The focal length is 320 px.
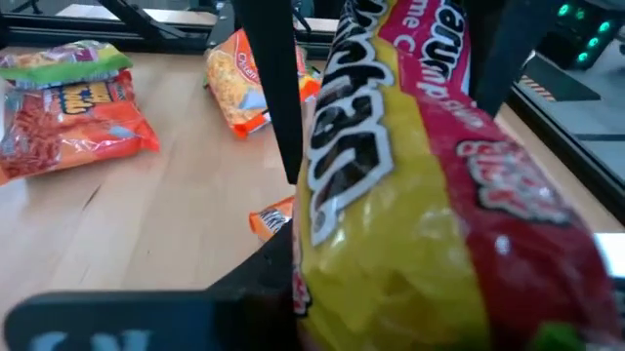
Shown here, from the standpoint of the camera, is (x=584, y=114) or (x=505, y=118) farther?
(x=584, y=114)

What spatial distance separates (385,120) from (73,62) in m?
0.37

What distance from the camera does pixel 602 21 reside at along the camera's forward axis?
103.89 inches

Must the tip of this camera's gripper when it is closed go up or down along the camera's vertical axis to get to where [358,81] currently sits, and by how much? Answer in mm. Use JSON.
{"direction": "up", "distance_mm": 41}

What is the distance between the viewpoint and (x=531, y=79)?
8.752ft

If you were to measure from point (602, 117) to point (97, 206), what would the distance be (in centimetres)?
311.7

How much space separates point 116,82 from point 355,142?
1.220 ft

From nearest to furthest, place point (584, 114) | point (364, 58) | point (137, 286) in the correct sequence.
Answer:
point (364, 58), point (137, 286), point (584, 114)

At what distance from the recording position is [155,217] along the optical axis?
25.5 centimetres

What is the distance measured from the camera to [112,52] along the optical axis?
330 mm

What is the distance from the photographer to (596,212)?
300 mm

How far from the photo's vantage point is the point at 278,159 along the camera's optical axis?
1.040ft

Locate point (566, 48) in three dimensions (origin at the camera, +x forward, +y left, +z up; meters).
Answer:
(2.877, -2.332, 1.170)

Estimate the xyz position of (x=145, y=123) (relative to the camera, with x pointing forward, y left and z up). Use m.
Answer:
(0.300, 0.158, 0.050)

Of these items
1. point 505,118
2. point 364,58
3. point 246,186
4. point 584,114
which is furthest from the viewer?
point 584,114

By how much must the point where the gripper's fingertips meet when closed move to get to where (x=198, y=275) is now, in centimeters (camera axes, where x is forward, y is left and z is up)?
(11.4, 9.0, -5.2)

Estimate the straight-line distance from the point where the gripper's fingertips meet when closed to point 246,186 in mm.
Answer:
192

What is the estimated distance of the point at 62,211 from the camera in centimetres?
25.1

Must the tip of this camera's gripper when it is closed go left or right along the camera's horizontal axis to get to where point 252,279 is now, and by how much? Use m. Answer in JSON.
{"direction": "left", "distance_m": 0.022}

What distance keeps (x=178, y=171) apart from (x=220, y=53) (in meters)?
0.14

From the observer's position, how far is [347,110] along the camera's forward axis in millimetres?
70

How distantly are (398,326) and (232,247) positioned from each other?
0.689ft

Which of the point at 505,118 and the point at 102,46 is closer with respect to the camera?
the point at 102,46

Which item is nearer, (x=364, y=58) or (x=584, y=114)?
(x=364, y=58)

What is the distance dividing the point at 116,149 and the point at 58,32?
0.987 ft

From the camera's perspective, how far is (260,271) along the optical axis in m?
0.07

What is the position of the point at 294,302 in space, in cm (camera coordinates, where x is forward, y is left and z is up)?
(6.2, 0.3, -2.5)
